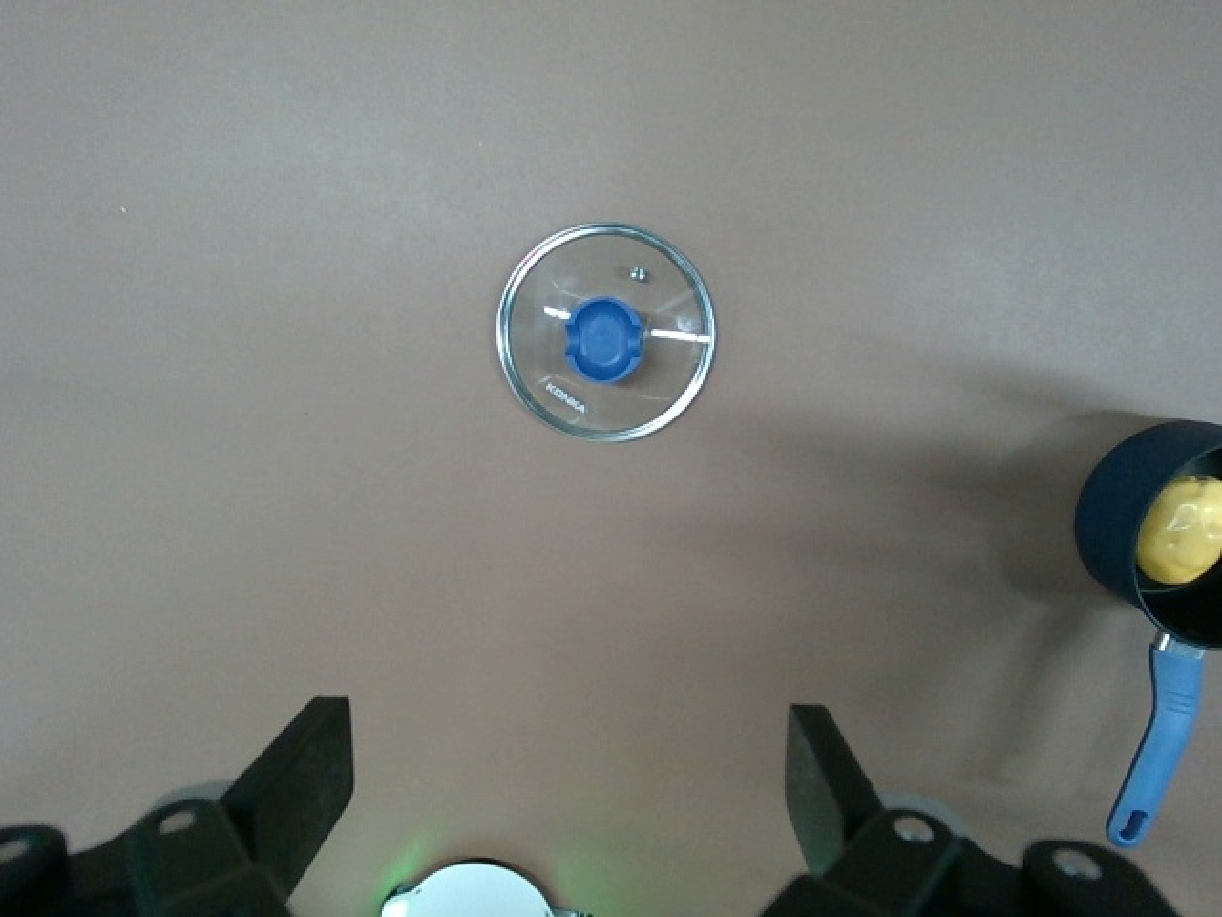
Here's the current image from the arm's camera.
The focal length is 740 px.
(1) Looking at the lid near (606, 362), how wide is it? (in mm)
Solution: roughly 172 mm
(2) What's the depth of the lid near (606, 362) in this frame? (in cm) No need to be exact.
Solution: That's 54 cm.
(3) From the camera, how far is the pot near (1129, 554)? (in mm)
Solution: I'd estimate 542 mm.
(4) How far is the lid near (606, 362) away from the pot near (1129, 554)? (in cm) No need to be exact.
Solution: The distance is about 41 cm.
